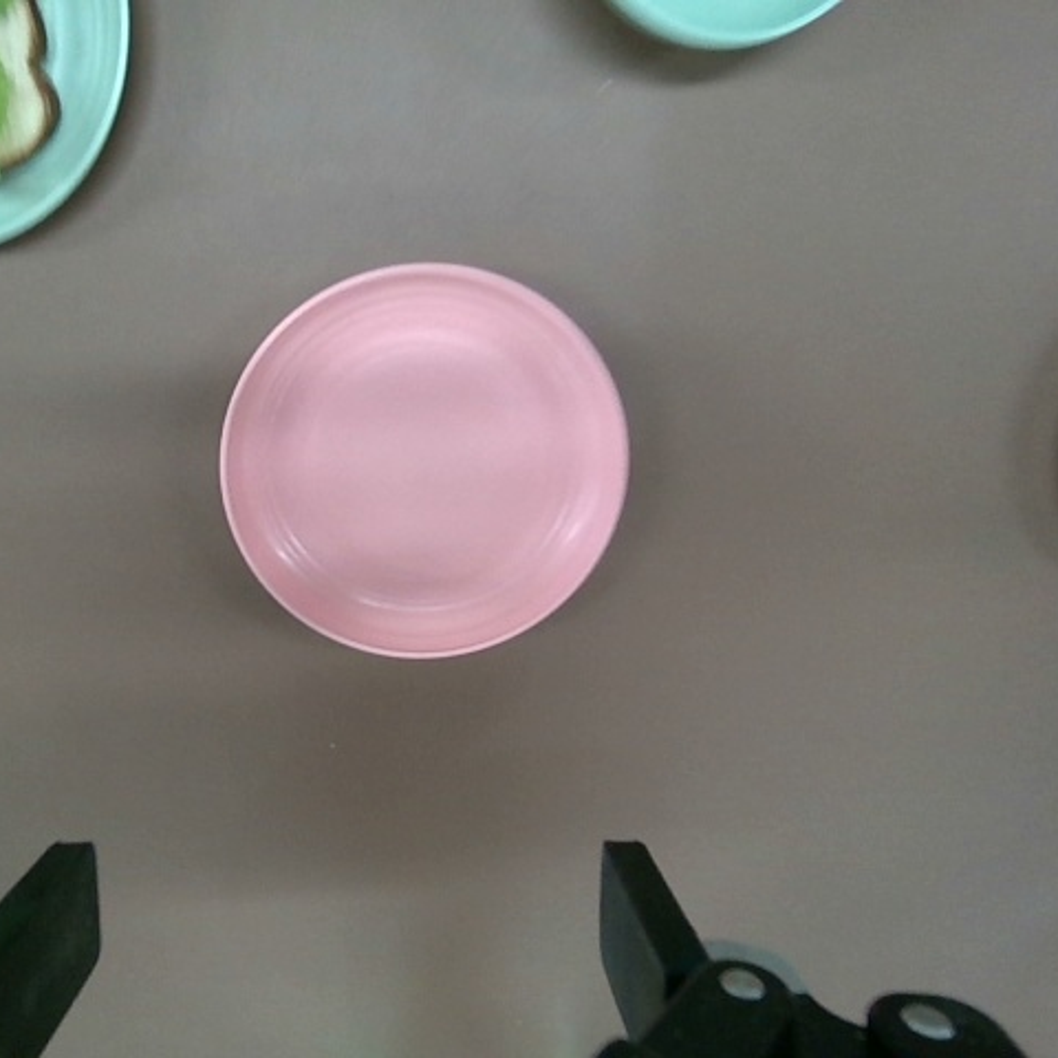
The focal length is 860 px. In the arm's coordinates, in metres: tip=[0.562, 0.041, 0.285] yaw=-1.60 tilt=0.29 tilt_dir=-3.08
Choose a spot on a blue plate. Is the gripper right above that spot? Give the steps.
Blue plate: at (719, 34)
Going straight down, the gripper lands at: (368, 453)
Gap right in the picture ≈ 0.146 m
Gap up in the picture ≈ 0.180 m
Picture right, in the arm's axes = (cos(yaw), sin(yaw)) = (cos(-1.60), sin(-1.60)) = (-0.029, -1.000)
Picture up, in the arm's axes = (-sin(yaw), cos(yaw)) = (1.000, -0.029)
Move = gap right · picture right + gap up · picture up = 0.146 · (-0.029, -1.000) + 0.180 · (1.000, -0.029) = (0.176, -0.151) m
New position = tip + move = (0.562, 0.041) + (0.176, -0.151) = (0.738, -0.110) m
Distance to move = √(0.176² + (-0.151)²) = 0.232 m
Lined up (within 0.02 m)? 0.232 ≥ 0.02, so no
